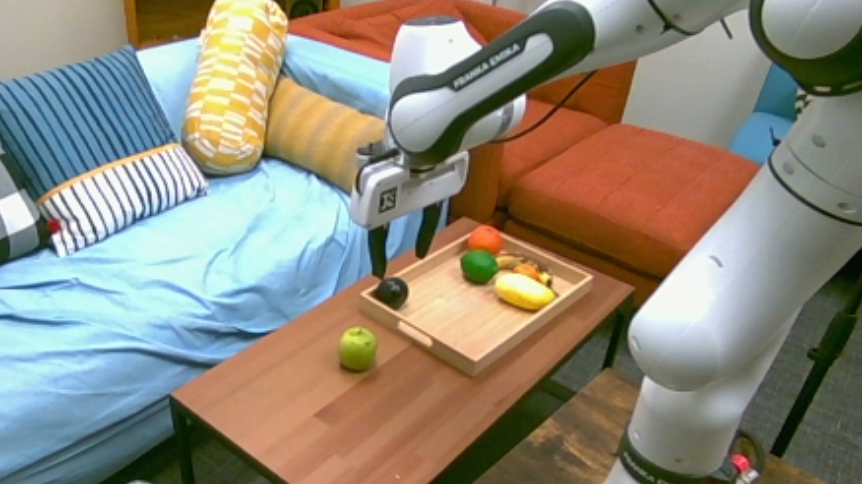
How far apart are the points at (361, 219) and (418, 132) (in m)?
0.187
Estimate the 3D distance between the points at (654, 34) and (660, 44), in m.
0.021
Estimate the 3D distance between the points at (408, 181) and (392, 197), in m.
0.033
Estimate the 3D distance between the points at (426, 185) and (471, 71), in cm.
27.6
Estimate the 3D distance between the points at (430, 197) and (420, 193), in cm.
2.5
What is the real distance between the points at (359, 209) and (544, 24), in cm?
34.9
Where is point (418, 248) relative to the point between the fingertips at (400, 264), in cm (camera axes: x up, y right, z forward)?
2.4, 2.8, 1.9
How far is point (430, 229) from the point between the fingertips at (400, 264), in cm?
6.7
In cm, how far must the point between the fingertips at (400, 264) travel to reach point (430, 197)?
11.3
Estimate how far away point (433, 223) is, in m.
1.135
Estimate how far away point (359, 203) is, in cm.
101.4
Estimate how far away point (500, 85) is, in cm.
79.1
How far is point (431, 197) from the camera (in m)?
1.090
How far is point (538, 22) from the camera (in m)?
0.748
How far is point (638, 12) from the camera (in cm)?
71.5
